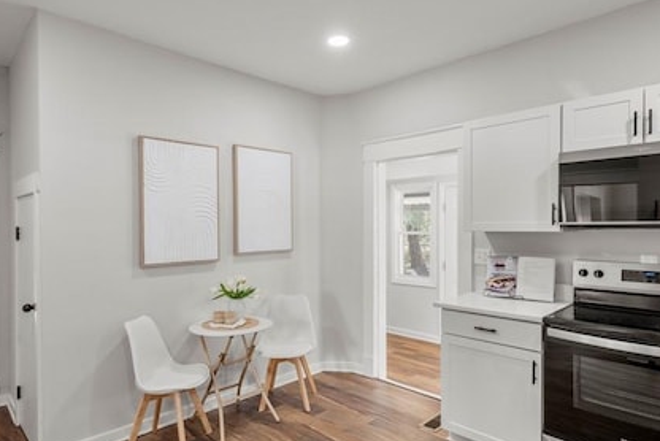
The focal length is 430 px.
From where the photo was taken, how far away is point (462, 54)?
3.38 meters

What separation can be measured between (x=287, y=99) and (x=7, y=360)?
3.30 meters

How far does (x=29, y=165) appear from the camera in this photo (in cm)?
285

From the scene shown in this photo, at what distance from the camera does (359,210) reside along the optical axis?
419cm

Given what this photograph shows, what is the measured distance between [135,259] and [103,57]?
1.38 meters

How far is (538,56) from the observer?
3050 millimetres

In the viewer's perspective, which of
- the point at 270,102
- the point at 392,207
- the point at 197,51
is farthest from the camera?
the point at 392,207

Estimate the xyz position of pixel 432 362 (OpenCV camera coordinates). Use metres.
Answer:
(1.09, 1.53, 4.64)

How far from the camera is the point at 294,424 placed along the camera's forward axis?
3171 millimetres

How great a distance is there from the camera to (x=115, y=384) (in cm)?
290

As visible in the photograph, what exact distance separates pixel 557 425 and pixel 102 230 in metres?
2.99

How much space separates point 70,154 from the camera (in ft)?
9.01

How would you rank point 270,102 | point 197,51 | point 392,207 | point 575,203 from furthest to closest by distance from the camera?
point 392,207, point 270,102, point 197,51, point 575,203

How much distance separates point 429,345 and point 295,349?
249cm

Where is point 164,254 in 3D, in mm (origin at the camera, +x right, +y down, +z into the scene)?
(-1223, 253, 3157)

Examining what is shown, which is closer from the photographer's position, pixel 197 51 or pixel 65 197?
pixel 65 197

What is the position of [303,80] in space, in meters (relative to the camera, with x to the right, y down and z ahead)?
(-0.24, -1.27, 3.94)

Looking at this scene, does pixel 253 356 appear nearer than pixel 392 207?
Yes

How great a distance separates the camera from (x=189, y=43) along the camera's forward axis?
3.15m

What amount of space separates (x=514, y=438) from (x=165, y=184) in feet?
9.28

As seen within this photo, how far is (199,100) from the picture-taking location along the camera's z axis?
3.45 meters

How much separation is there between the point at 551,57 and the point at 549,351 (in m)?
1.94

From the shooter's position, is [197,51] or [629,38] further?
[197,51]
